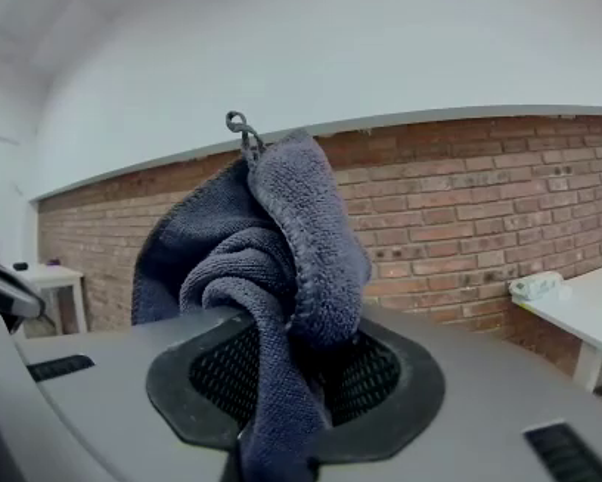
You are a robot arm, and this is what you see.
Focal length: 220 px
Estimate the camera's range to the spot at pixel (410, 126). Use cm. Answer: 70.1 centimeters
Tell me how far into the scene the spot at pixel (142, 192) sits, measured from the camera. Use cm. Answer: 109.2 centimeters
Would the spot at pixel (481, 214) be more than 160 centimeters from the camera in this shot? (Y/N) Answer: N
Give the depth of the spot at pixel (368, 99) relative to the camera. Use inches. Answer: 23.9 inches
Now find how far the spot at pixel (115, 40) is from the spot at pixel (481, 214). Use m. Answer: 2.694 meters
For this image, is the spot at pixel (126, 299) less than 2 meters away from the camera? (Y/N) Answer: Y
